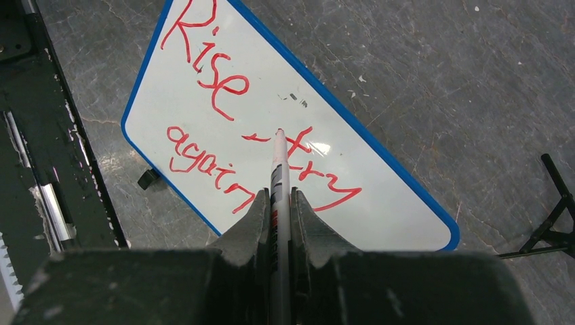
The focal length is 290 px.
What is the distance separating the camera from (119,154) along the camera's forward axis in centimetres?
35.4

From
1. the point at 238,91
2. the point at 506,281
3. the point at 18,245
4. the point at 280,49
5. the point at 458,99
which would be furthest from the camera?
the point at 458,99

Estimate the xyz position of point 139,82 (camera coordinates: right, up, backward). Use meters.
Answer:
(-0.146, 0.081, -0.289)

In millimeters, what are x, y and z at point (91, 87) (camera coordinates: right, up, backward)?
(-241, 95, -359)

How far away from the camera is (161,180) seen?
355 mm

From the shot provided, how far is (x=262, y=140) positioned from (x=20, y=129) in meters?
0.310

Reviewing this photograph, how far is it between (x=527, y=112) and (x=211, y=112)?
431 millimetres

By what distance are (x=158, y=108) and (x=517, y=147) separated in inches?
18.16

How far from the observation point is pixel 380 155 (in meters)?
0.215

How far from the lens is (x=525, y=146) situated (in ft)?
1.317

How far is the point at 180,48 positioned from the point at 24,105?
0.804ft

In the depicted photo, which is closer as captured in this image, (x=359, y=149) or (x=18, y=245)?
(x=359, y=149)

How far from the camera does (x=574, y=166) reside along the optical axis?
405 mm

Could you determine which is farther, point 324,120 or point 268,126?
point 268,126

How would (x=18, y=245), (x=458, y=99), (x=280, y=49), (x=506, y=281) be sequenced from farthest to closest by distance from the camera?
(x=458, y=99), (x=18, y=245), (x=280, y=49), (x=506, y=281)

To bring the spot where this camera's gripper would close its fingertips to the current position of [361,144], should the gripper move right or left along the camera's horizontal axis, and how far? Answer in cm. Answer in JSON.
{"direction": "right", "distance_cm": 5.7}

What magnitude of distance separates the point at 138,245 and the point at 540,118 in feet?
1.834

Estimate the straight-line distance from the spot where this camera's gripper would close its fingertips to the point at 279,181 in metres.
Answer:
0.008

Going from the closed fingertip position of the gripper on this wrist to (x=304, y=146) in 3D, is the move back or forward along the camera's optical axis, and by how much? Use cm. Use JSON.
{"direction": "forward", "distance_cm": 8.9}

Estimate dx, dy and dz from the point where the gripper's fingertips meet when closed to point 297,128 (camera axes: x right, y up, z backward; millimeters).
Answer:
(10, 44, -85)

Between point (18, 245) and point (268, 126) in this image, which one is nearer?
point (268, 126)

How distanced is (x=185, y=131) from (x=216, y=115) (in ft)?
0.152

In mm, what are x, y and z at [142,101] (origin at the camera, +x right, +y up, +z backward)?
(-147, 63, -298)

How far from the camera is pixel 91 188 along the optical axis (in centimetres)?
34.8

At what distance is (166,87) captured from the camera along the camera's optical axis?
0.276m

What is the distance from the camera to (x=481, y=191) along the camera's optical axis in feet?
1.280

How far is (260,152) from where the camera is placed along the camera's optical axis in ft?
0.852
